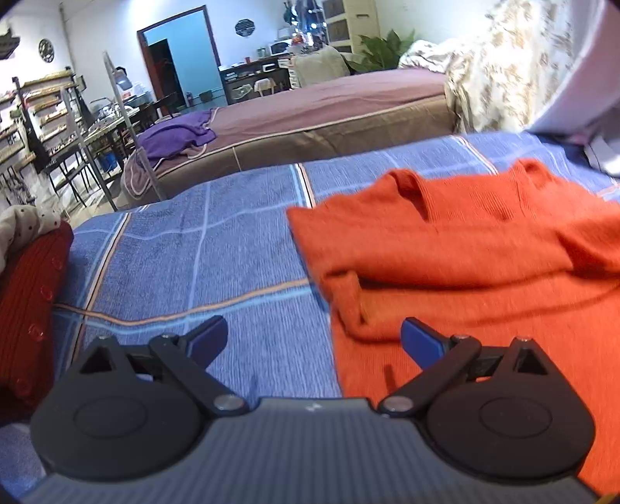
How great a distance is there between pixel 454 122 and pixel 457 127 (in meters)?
0.024

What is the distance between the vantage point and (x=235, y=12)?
3.250 metres

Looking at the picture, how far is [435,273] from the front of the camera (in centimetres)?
23.6

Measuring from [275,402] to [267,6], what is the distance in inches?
200.17

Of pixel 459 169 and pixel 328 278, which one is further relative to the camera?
pixel 459 169

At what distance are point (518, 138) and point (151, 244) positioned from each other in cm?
67.5

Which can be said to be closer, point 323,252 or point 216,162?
point 323,252

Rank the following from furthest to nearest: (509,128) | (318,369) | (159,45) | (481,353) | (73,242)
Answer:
(159,45) → (509,128) → (73,242) → (318,369) → (481,353)

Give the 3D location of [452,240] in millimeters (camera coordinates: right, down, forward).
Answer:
(140, -11, 262)

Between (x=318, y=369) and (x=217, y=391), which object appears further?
(x=318, y=369)

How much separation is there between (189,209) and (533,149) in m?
0.615

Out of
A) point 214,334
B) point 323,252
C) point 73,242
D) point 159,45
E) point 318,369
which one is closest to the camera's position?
point 214,334

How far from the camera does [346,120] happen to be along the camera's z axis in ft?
2.593

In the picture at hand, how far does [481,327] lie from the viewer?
7.93 inches

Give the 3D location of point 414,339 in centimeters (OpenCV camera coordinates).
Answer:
(4.8, 4.0, 12.3)

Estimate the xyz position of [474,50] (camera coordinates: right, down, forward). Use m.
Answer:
(0.585, -0.722, 0.724)

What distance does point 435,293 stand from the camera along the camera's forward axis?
9.20 inches

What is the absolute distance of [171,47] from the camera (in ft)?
10.973

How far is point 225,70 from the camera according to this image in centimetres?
365.3

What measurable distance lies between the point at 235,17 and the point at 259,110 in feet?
13.416

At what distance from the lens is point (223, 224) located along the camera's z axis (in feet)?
1.308

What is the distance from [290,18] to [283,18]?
0.356 meters

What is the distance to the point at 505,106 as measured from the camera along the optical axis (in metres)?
0.669
